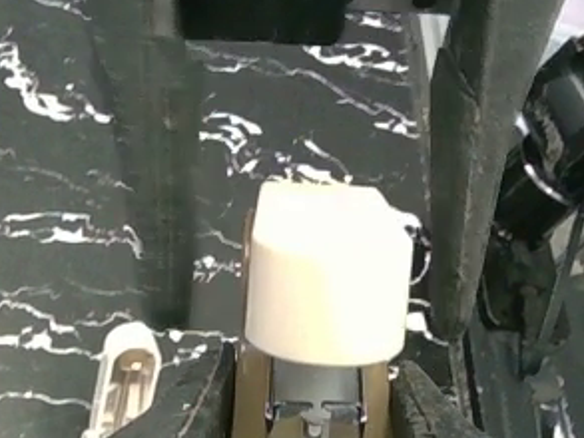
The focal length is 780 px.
Prompt: What depth would a depth sensor at the camera report for the spot at 146,247?
Response: approx. 5.7in

Prompt: What's the depth to the spot at 140,397?
Response: approx. 13.4in

Prompt: Determine whether the spot at 393,132 is positioned at a distance of less than 51in from the camera.
Response: yes

Prompt: Seen from the camera, which is farther off, the spot at 84,367 or the spot at 112,369?
Response: the spot at 84,367

